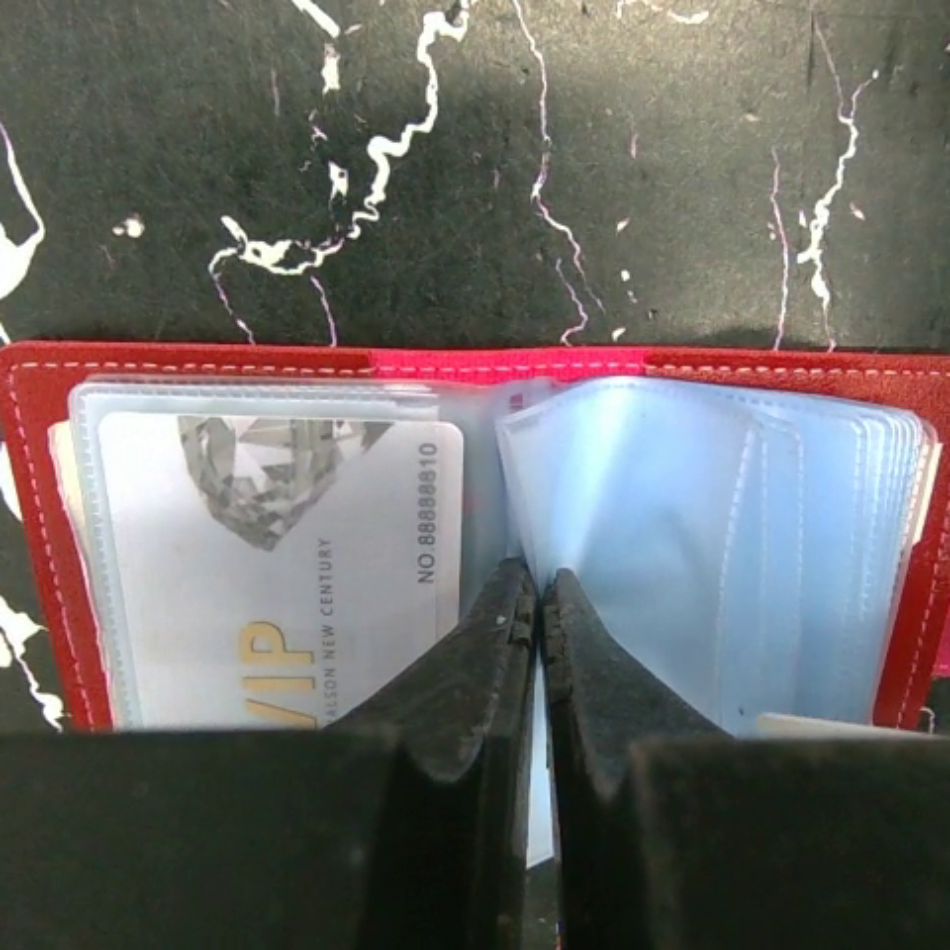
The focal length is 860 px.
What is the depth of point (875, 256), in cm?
13.5
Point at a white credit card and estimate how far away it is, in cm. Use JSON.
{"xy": [272, 519], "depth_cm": 13.1}
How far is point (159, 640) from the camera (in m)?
0.139
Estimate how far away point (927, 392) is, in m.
0.142
